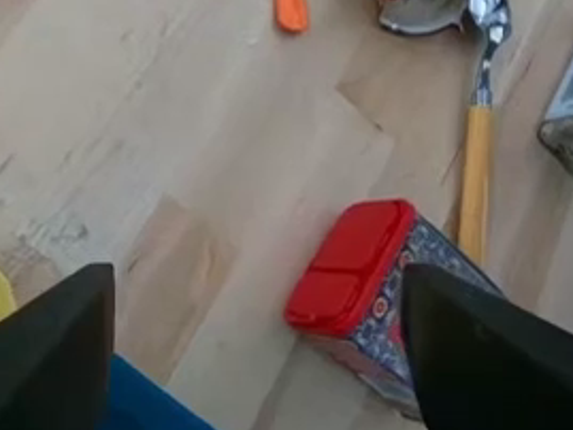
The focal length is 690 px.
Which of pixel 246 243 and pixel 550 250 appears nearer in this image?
pixel 246 243

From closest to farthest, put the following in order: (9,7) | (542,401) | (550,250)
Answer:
(542,401) → (9,7) → (550,250)

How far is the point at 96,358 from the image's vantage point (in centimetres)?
9.0

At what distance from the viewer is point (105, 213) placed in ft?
0.887

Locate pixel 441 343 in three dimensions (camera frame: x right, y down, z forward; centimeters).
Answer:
(2.0, 1.7, 9.7)

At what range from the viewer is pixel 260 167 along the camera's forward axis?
0.309 m

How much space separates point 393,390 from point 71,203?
0.157 metres

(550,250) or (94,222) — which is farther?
(550,250)

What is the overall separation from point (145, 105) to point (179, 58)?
27mm

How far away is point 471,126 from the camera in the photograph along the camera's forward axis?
0.368m

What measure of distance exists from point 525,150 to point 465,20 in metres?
0.079

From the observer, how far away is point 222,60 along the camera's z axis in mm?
302

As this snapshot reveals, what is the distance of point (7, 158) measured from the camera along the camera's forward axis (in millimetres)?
251

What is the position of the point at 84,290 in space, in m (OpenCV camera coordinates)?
(-0.027, 0.010, 0.091)

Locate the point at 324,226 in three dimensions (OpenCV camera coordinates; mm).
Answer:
(16, 5, 324)

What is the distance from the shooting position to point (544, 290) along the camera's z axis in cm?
39.6

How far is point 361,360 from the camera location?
0.292 metres

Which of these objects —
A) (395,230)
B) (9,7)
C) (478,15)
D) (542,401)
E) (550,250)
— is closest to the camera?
(542,401)

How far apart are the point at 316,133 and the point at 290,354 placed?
0.333 feet

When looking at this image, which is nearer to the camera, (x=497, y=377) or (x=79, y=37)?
(x=497, y=377)

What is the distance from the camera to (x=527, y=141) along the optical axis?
39.8cm

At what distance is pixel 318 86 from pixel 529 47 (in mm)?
149

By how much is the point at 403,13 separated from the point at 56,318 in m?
0.293
